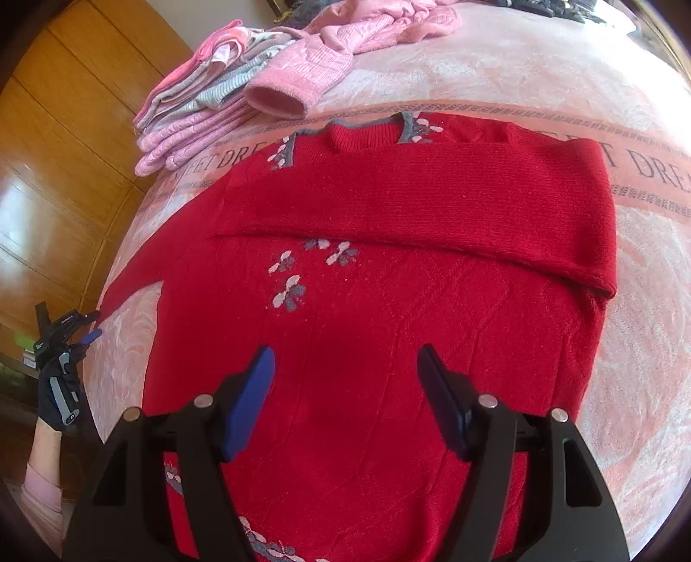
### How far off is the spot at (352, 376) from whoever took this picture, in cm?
16.6 cm

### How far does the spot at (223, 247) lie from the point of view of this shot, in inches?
11.0 in

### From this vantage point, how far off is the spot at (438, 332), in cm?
15.6 cm

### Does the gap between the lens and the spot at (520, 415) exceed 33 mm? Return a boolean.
true

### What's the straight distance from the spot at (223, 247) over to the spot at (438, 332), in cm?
24.5 cm

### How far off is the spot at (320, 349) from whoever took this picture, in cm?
18.1 cm

